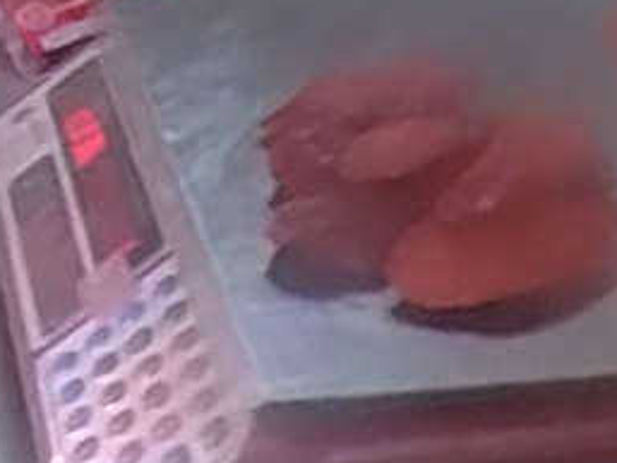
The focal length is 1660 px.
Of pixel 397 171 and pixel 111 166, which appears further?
pixel 111 166

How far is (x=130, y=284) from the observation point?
0.71 metres

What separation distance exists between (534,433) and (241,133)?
0.21 meters

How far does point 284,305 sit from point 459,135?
11.2 cm

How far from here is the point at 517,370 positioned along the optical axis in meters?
0.64

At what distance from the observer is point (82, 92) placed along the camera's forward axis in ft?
2.75

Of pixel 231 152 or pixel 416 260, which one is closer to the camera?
pixel 416 260

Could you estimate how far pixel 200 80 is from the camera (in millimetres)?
812

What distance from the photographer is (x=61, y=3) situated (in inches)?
43.66

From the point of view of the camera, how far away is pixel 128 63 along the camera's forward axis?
33.50 inches

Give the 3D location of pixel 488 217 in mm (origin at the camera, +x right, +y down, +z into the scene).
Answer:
(72, -6, 667)

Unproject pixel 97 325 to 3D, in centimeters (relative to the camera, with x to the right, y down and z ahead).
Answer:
(-9.0, 4.0, 70.0)

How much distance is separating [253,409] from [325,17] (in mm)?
355

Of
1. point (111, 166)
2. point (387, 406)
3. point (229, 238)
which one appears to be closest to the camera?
point (387, 406)

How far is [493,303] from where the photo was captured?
0.66 metres

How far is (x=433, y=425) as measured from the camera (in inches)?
24.67

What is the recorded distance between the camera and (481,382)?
62.7 centimetres

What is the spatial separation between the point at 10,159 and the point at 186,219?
0.19 meters

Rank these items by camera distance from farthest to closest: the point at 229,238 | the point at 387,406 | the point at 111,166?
the point at 111,166 > the point at 229,238 > the point at 387,406

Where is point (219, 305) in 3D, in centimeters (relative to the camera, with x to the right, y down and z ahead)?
(-3.5, 2.9, 65.5)

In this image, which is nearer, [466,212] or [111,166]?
[466,212]

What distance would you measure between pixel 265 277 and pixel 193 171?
3.18 inches
